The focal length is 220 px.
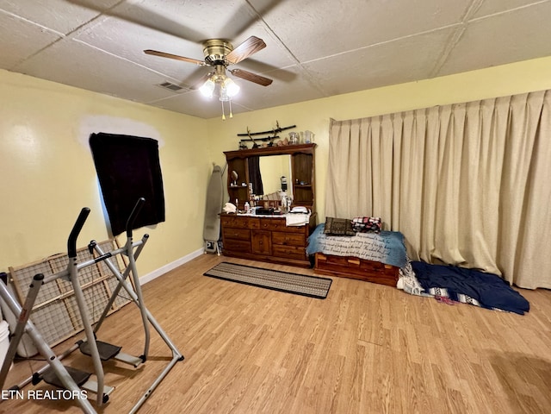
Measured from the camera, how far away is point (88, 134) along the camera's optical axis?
2445mm

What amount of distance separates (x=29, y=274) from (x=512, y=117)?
5074 mm

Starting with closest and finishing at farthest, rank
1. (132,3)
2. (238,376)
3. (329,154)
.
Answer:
(132,3)
(238,376)
(329,154)

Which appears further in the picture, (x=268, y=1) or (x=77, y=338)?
(x=77, y=338)

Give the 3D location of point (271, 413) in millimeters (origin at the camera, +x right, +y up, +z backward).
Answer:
(-24, -1276, -1351)

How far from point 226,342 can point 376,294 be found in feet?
5.62

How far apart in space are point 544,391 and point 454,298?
94cm

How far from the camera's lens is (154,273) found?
10.3 feet

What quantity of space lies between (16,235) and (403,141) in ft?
14.0

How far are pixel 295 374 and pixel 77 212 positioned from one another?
2.68 m

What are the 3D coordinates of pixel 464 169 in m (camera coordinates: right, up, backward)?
(2.30, 0.46, -2.66)

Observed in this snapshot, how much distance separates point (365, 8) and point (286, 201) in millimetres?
2571

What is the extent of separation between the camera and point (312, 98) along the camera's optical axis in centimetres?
324

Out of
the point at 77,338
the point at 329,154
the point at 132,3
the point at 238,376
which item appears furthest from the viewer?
the point at 329,154

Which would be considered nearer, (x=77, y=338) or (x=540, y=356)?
(x=540, y=356)

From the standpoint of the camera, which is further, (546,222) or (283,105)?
(283,105)

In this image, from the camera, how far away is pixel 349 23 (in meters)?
1.52

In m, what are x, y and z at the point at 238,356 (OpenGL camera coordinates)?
(-0.30, -1.21, -1.77)

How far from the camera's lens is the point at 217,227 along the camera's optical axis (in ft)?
12.9

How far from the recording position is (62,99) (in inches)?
87.7

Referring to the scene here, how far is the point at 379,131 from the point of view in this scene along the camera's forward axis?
116 inches

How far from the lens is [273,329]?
2.05 metres

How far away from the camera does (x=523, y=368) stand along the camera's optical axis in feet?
5.11
